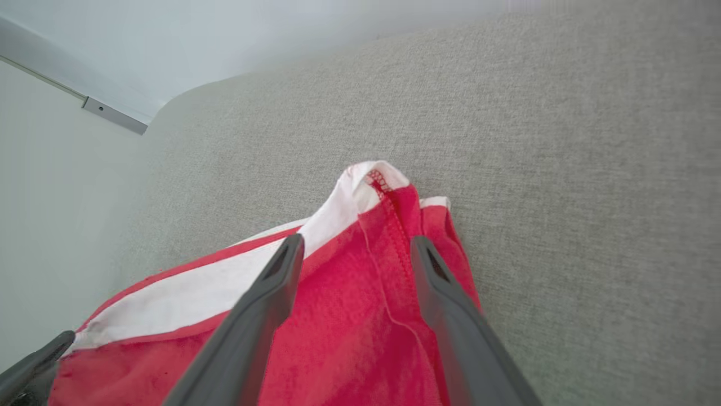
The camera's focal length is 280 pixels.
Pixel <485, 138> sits 16.6 centimeters from the camera.
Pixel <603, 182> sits 12.8 centimeters from the camera.
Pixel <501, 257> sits 13.7 centimeters from the camera.
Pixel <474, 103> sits 18.0 centimeters from the camera.
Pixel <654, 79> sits 13.5 centimeters from the camera.
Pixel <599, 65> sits 15.2 centimeters from the camera.
